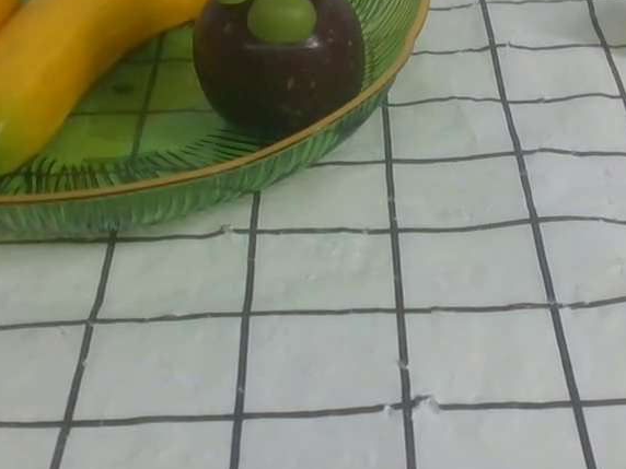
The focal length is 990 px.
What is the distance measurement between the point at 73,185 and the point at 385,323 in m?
0.135

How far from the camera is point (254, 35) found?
349mm

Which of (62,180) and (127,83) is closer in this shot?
(62,180)

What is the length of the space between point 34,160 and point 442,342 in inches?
7.07

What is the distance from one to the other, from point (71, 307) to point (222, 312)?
0.161 ft

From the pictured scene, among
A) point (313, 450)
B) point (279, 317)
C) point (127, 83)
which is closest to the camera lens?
point (313, 450)

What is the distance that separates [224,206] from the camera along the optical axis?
1.170ft

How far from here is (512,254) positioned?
1.074 feet

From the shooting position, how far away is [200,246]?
34.1cm

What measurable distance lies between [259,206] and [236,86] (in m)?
0.043

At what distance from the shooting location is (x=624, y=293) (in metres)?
0.310

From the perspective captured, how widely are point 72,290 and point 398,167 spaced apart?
0.411ft

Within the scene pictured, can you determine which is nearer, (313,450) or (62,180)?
(313,450)

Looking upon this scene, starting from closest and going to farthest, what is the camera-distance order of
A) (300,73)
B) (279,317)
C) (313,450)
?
(313,450), (279,317), (300,73)

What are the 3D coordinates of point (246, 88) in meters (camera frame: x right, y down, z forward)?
(-0.023, -0.052, 0.358)

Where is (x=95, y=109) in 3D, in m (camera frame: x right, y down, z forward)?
(-0.088, -0.050, 0.412)

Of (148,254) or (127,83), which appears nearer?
(148,254)

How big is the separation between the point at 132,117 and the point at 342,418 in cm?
18.1

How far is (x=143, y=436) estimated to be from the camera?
0.278 m

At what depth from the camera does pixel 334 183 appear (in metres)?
0.364

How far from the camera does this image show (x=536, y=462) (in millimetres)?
261

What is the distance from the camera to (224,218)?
35.3 cm

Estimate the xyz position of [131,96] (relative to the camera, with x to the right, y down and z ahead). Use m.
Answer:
(-0.074, -0.057, 0.418)
